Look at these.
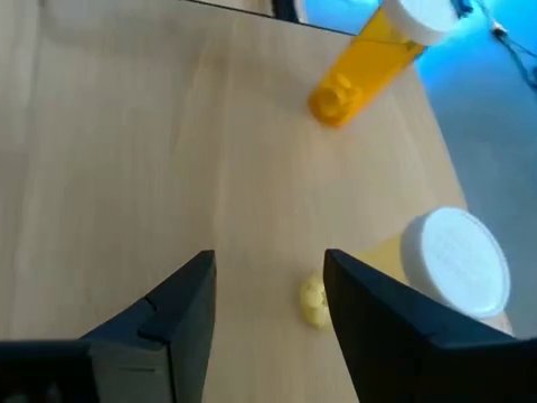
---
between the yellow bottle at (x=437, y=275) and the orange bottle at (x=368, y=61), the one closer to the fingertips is the yellow bottle.
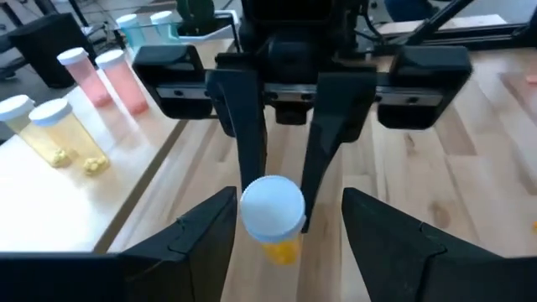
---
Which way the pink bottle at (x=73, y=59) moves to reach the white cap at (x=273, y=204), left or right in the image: right.
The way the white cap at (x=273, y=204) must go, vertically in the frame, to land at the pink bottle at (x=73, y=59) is up.
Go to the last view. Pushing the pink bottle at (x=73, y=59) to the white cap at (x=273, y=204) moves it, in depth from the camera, closer
